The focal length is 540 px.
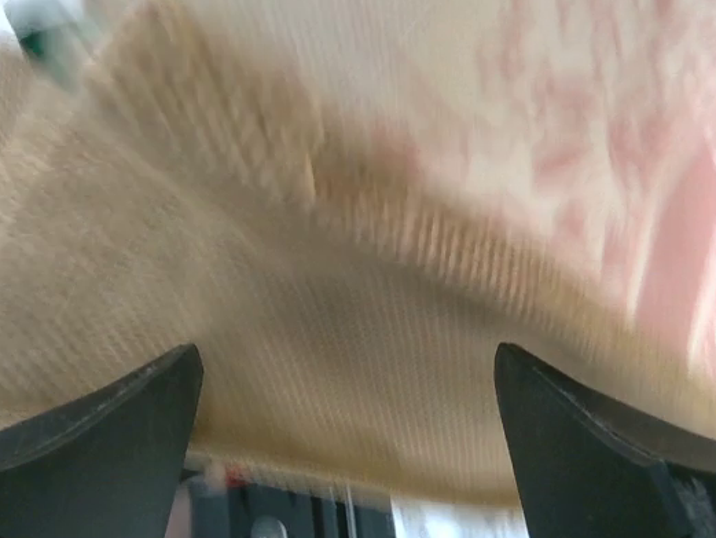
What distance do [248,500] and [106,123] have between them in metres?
0.291

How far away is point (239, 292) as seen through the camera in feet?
0.497

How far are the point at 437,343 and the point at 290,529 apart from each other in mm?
238

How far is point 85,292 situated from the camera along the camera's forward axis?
0.145 meters

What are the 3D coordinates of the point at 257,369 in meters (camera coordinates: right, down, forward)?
(-0.029, 0.029, 0.155)

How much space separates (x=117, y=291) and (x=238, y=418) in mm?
49

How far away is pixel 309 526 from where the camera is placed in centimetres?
33.0

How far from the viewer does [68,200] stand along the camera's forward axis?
0.143 meters

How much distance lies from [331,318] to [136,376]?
2.19 inches

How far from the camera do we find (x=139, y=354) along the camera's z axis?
0.489 feet

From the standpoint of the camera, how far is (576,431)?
0.299 feet

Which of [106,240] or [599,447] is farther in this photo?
[106,240]

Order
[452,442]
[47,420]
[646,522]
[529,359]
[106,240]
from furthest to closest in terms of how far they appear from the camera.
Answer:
[452,442]
[106,240]
[529,359]
[47,420]
[646,522]

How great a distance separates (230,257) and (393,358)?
5.5 centimetres

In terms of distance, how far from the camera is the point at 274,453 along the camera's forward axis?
0.523 ft

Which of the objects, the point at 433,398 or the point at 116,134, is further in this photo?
the point at 433,398

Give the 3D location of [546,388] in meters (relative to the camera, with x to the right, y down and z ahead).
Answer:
(0.038, 0.024, 0.108)

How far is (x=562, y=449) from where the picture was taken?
3.82 inches

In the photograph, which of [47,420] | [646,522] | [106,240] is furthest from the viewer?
[106,240]

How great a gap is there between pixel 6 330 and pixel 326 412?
0.088 meters

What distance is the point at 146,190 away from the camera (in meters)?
0.147

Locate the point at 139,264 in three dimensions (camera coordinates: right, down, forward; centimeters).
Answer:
(-6.0, -0.1, 14.8)
